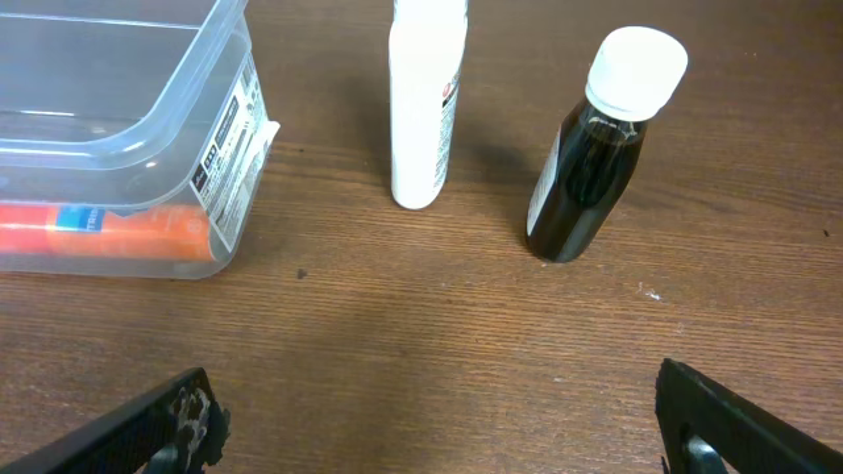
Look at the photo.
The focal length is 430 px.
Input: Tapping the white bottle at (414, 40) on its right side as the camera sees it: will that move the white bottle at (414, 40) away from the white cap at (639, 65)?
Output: yes
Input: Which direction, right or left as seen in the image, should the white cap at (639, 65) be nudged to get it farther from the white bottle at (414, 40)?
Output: right
